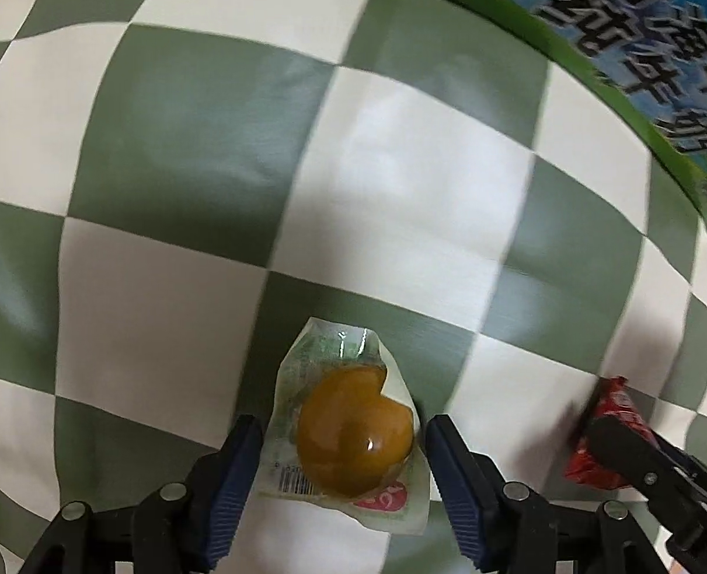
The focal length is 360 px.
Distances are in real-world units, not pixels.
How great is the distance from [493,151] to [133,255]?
133 mm

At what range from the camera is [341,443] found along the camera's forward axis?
0.09m

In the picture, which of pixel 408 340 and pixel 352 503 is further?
pixel 408 340

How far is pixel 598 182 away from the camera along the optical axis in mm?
126

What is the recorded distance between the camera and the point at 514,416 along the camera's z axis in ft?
0.42

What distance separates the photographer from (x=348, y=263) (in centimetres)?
11.9

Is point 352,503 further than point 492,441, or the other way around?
point 492,441

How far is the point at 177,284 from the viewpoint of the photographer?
0.11 meters

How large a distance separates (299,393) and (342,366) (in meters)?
0.02

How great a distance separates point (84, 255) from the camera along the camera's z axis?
0.10 m

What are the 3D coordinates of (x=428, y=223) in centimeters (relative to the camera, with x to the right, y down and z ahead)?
(2.6, -2.2, 11.9)

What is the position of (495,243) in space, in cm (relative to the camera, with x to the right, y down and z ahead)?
(5.2, -1.7, 12.3)

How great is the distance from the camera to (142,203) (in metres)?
0.10

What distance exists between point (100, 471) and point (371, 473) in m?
0.12

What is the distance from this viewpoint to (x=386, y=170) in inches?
4.49

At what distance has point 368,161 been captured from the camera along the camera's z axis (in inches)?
4.46

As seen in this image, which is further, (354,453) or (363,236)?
(363,236)

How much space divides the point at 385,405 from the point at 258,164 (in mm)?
85

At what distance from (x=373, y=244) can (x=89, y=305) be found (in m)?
0.10

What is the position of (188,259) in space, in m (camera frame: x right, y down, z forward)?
(-0.055, -0.010, 0.111)

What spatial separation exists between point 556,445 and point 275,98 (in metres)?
0.18
